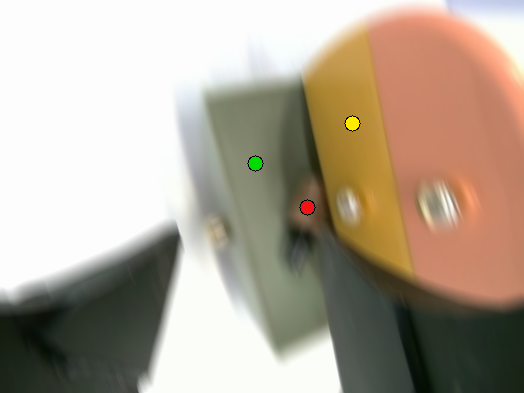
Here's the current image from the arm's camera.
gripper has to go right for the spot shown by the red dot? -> yes
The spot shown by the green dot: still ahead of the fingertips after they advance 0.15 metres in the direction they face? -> no
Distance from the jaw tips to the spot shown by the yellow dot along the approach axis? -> ~0.109 metres
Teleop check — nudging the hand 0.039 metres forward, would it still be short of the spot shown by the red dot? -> yes
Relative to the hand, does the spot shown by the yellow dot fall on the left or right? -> right
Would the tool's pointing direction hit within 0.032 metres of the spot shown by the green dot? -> no
